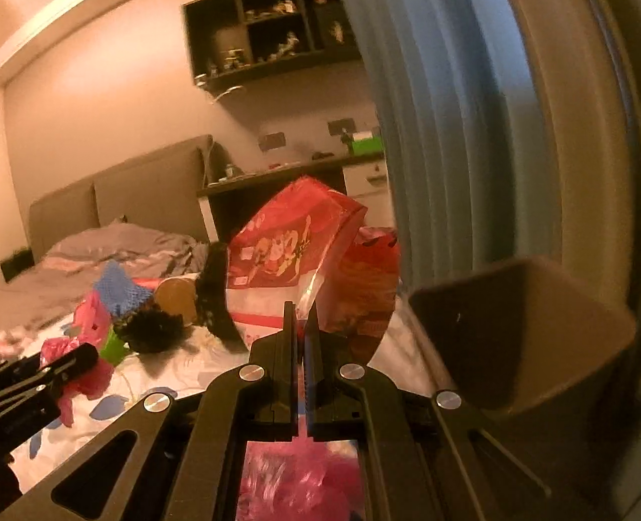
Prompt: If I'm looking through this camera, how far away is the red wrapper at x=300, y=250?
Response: roughly 14.0 cm

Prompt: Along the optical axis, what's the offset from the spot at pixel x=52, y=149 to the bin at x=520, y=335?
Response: roughly -132.1 cm

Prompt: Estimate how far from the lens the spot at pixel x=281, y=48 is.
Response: roughly 148.8 cm

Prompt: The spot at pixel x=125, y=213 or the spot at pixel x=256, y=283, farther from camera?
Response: the spot at pixel x=125, y=213

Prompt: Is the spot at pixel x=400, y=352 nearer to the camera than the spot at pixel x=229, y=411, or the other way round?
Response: the spot at pixel x=229, y=411

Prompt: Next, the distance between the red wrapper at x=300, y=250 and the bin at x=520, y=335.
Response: roughly 44.1 cm

